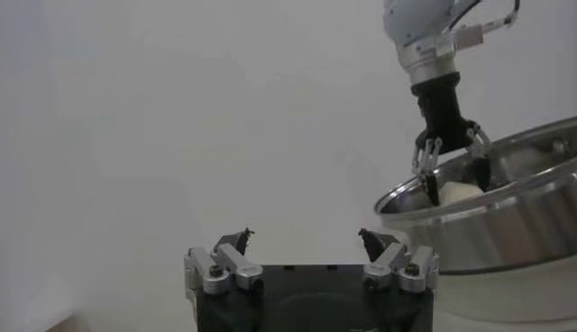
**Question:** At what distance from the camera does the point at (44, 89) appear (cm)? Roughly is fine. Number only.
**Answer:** 61

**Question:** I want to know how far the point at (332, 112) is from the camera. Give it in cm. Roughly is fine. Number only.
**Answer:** 67

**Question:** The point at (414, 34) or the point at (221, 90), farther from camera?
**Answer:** point at (221, 90)

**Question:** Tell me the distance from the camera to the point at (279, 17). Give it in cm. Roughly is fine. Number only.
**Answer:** 67

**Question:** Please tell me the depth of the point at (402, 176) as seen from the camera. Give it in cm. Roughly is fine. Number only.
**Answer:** 68

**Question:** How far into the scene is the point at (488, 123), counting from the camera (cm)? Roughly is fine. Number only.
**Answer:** 70

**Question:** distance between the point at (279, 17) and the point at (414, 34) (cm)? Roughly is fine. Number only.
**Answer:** 38

